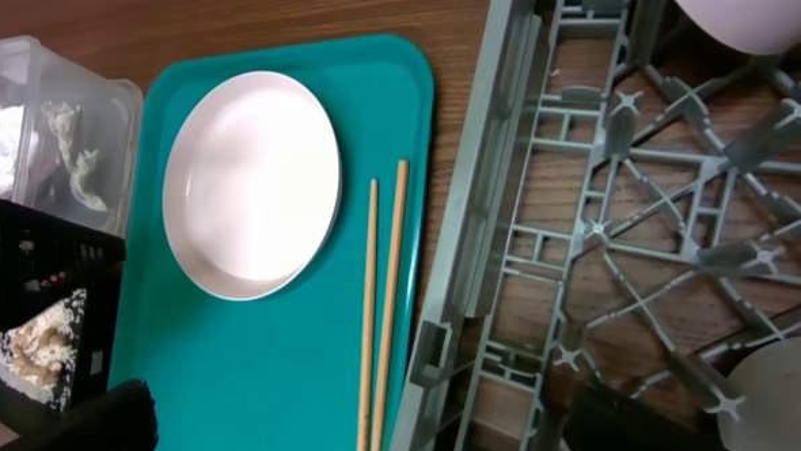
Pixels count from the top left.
If I wanted my jaws lined up with the white plate at pixel column 253, row 163, how far would I slide sideways? -> 9.4 cm left
What's the approach distance from the fingertips to the white plate at pixel column 253, row 163? -> 29.1 cm
Should the hand be moved left or right to match up with the dish rack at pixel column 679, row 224? -> right
Estimate depth: the dish rack. -> 22.6 cm
